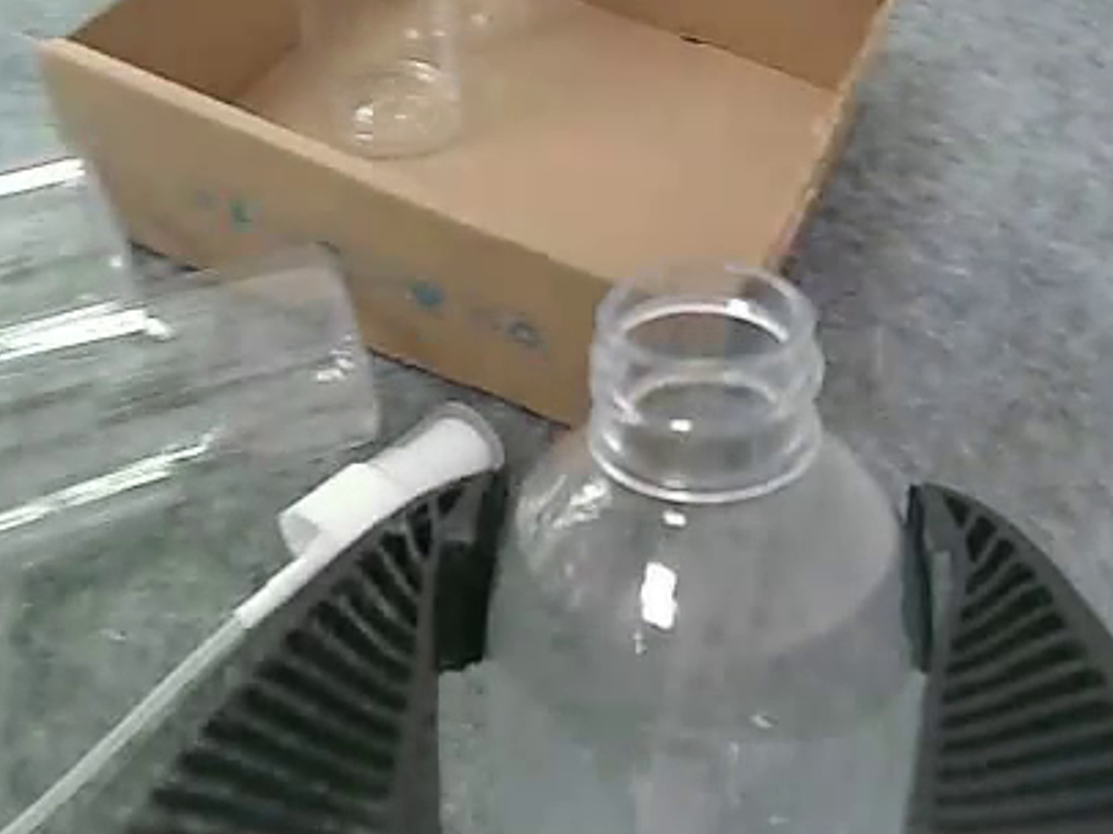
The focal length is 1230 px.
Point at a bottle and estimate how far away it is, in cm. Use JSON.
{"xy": [700, 681], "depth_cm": 10.4}
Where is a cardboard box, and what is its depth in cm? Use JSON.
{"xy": [659, 124], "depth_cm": 35.3}
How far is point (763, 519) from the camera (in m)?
0.106
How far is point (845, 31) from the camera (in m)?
0.359
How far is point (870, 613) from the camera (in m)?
0.111
